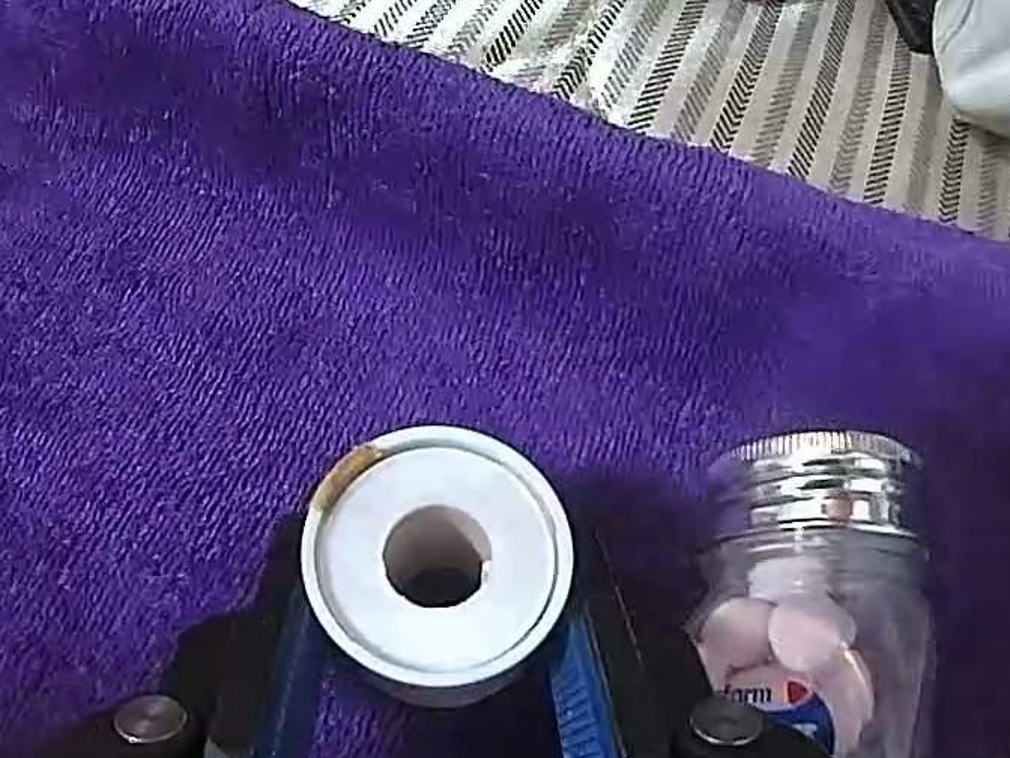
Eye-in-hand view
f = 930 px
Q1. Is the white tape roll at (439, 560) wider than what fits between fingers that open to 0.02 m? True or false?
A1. true

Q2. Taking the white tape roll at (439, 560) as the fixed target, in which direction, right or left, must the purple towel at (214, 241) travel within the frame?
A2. right

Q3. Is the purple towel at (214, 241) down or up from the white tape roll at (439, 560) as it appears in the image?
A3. up

